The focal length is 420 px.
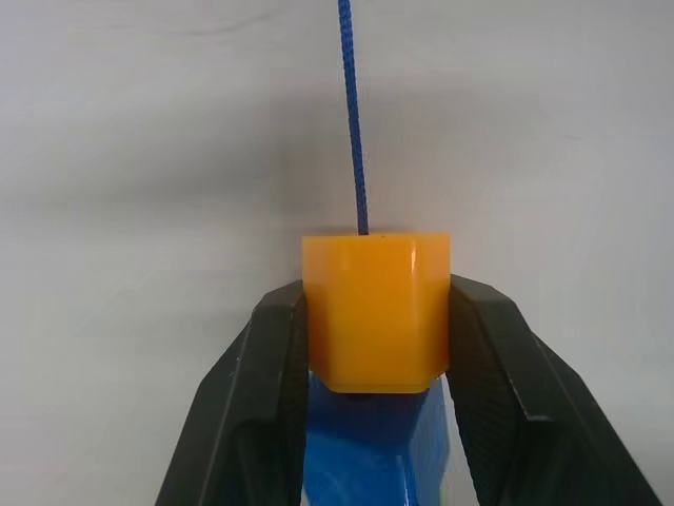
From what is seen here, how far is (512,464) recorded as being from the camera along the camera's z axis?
0.199 ft

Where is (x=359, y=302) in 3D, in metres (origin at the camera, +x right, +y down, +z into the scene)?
(0.004, 0.010, 0.082)

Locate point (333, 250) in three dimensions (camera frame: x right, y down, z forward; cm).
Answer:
(-0.1, 0.0, 8.4)

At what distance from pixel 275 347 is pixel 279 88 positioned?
0.227 ft

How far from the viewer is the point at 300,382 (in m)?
0.076

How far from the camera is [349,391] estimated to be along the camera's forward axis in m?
0.085

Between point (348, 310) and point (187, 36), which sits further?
point (187, 36)

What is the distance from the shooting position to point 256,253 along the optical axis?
12.1 centimetres

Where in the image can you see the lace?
(353, 125)

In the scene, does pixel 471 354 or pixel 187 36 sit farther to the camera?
pixel 187 36

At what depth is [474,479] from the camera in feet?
0.253

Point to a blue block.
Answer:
(369, 447)

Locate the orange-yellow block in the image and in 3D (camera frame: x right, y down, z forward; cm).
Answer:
[377,312], at (0.8, 1.2, 8.1)

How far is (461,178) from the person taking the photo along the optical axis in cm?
10.4

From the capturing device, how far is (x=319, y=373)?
0.087 m

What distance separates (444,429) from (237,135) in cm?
9.7

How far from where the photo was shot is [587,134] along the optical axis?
10.2cm

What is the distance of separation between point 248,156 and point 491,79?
0.213ft

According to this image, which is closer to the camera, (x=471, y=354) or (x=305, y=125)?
(x=471, y=354)

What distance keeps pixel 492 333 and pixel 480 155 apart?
0.052 metres
